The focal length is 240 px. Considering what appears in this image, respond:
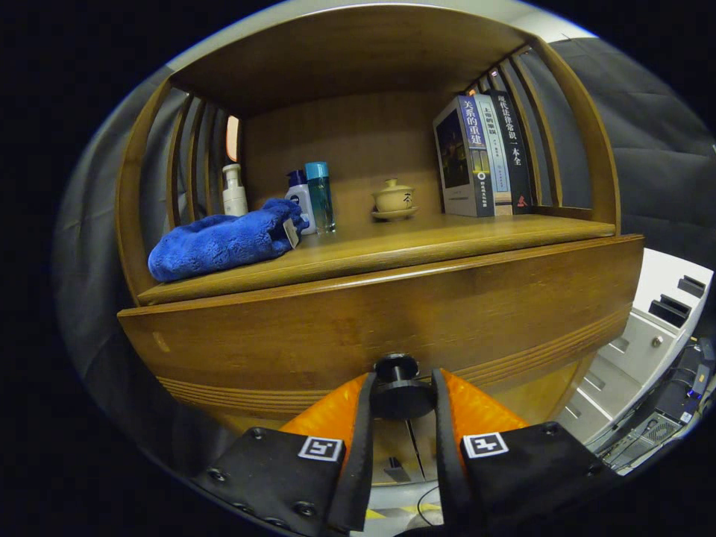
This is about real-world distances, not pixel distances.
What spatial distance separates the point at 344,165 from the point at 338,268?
430 mm

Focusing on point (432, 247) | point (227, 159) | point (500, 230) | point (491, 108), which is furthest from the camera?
point (227, 159)

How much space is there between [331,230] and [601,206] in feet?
1.402

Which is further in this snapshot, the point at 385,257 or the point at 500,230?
the point at 500,230

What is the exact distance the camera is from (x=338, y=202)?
0.532 m

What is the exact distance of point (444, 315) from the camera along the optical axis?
5.52 inches

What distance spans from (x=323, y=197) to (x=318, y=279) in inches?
12.22

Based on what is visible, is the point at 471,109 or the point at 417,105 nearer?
the point at 471,109

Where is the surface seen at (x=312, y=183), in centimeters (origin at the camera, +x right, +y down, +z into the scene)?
(-8.9, -17.8, 42.3)

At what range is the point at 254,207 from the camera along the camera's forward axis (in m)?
0.547

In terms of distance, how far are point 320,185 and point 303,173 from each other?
5.9 centimetres

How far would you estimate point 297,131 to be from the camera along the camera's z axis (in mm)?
487

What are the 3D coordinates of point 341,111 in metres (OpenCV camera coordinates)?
(-0.061, -0.426, 0.467)

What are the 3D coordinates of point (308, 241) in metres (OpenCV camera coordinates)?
(-0.072, -0.044, 0.344)

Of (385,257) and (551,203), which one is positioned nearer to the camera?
(385,257)

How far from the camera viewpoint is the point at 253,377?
15.2cm

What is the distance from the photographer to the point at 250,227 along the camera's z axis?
22.4 cm

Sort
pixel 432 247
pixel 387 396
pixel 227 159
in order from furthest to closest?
pixel 227 159 → pixel 432 247 → pixel 387 396

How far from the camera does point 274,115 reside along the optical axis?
474mm

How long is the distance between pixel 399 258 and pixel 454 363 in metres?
0.092

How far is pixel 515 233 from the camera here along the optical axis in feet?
0.558

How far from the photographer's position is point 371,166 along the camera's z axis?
0.503 m

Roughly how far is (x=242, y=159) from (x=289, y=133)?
135mm
